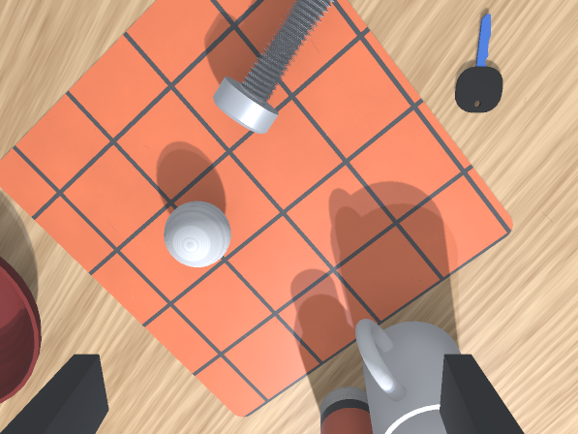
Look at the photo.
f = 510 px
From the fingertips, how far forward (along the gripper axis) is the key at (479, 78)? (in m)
about 0.237m

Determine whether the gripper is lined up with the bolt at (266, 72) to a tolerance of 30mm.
no

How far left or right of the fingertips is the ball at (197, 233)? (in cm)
left by 6.0cm

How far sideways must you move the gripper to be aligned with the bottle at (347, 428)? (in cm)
right by 3.4cm

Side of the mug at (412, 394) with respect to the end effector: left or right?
right

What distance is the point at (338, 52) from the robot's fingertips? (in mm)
about 250mm

